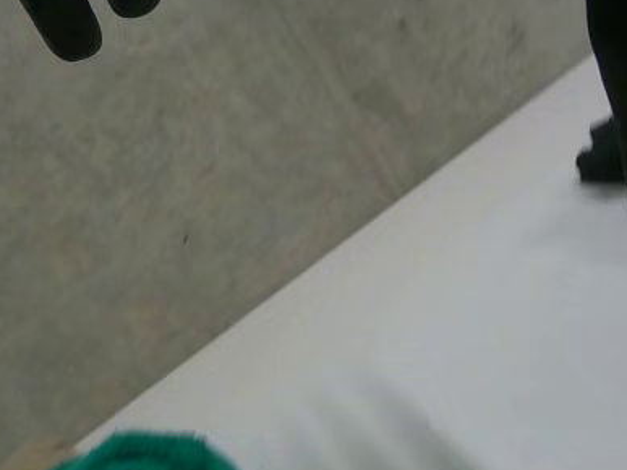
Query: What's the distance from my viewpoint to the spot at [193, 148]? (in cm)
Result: approx. 61.7 cm
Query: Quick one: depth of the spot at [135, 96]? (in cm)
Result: approx. 59.4 cm
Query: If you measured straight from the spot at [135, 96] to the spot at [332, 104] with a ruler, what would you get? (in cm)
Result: approx. 19.6 cm
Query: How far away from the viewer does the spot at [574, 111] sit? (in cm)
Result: approx. 60.8 cm
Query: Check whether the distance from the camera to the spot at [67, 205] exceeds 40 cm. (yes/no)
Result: yes
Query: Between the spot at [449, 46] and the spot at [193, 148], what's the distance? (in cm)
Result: approx. 29.6 cm
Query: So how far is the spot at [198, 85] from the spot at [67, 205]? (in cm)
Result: approx. 16.6 cm
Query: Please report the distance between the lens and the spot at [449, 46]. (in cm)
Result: approx. 67.7 cm
